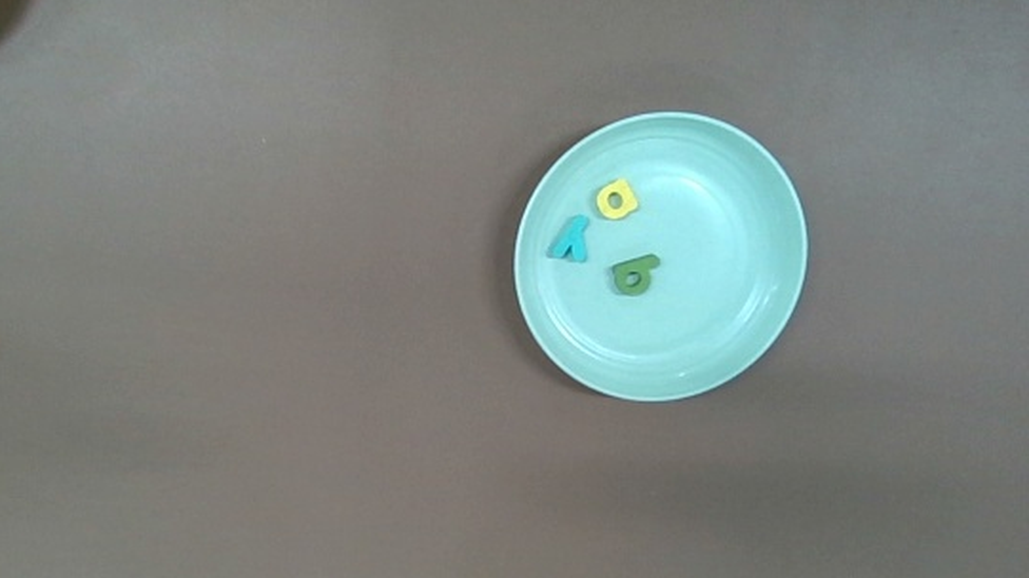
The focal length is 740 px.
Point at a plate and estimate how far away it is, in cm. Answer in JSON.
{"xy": [655, 301], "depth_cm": 53.3}
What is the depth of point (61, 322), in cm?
56.7
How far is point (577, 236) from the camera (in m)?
0.521
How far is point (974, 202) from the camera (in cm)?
50.9
